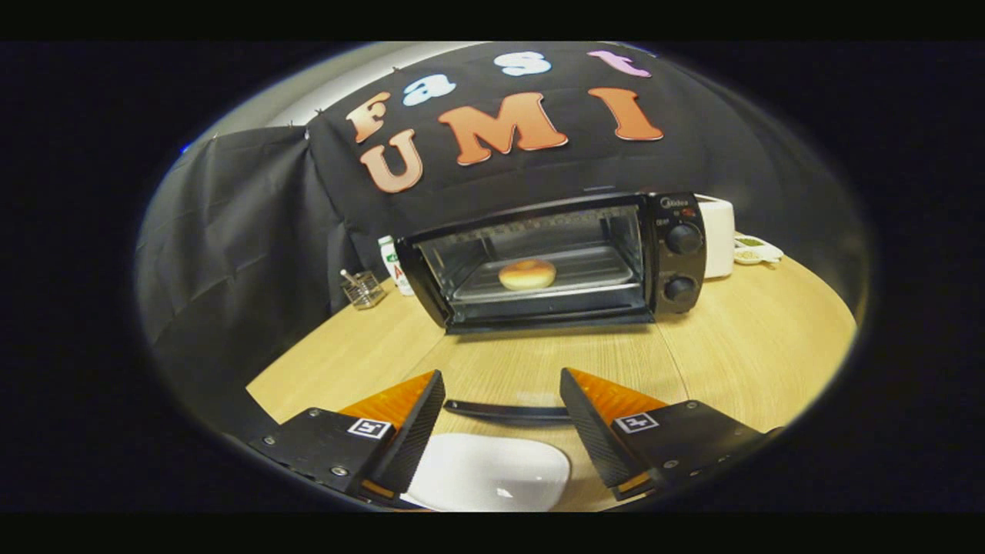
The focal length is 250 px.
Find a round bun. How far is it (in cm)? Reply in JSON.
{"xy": [527, 274], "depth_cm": 33.9}
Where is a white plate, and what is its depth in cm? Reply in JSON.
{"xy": [489, 471], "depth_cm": 15.9}
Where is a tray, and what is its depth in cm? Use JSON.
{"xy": [592, 269], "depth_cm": 33.3}
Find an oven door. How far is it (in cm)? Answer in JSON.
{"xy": [512, 362], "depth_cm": 30.7}
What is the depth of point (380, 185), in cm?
88.4
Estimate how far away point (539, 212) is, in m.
0.260
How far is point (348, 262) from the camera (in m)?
1.069
